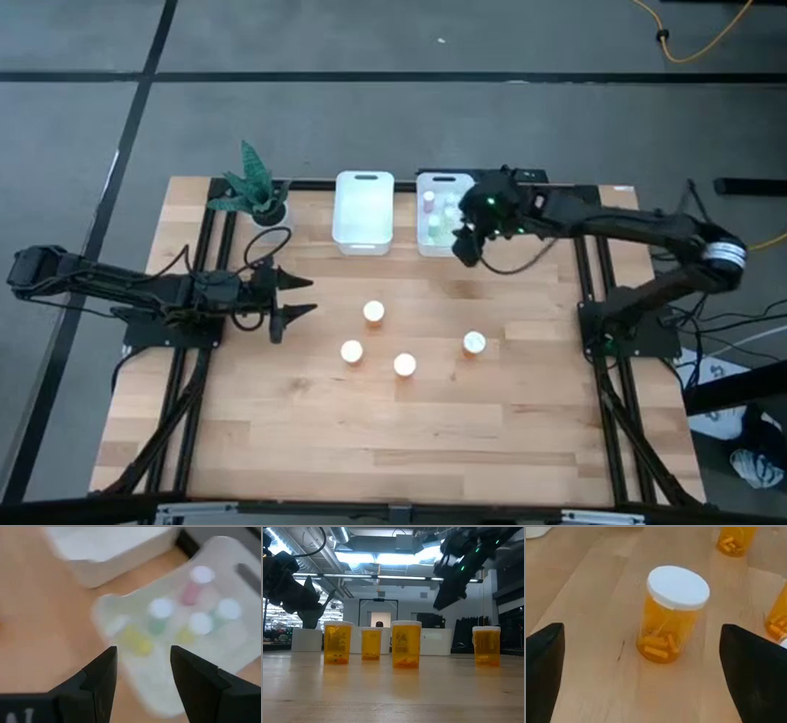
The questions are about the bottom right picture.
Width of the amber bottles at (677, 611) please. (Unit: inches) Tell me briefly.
roughly 1.6in
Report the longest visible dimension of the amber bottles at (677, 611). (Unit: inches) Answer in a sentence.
I'd say 3.1in.
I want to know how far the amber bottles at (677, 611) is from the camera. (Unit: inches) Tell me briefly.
Roughly 9.1in.
